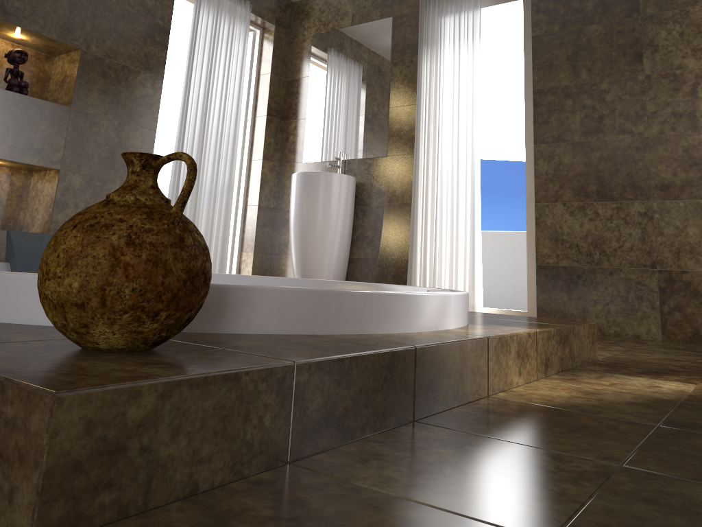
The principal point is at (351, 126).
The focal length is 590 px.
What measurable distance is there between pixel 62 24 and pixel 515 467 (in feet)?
11.0

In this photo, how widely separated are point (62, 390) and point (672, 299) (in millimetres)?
3198

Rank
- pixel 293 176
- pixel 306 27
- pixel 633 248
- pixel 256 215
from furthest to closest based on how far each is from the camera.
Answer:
pixel 306 27 → pixel 256 215 → pixel 293 176 → pixel 633 248

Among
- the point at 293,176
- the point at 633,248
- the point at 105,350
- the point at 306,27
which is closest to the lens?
the point at 105,350

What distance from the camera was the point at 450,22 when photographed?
4140 mm

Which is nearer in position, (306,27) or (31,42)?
(31,42)

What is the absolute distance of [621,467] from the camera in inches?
32.6

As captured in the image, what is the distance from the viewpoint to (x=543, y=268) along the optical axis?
135 inches

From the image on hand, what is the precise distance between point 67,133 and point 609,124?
3.09 m

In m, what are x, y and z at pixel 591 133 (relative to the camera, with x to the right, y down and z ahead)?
(1.40, 0.04, 3.44)

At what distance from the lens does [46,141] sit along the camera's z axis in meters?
3.25

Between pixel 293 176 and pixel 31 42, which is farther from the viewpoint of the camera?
pixel 293 176

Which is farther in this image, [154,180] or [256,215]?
[256,215]

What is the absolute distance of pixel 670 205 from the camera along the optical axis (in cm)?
313

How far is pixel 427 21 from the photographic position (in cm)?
425

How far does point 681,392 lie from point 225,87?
3.47m

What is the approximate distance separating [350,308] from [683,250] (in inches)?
99.6

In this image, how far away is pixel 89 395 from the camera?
1.82 feet

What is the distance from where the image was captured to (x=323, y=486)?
2.25 feet

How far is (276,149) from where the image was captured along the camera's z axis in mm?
4783

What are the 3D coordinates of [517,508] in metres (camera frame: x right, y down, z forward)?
(0.18, 0.42, 0.65)

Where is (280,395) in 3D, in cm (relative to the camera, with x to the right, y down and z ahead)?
(-9, 35, 76)

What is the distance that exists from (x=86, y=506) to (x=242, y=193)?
4138mm
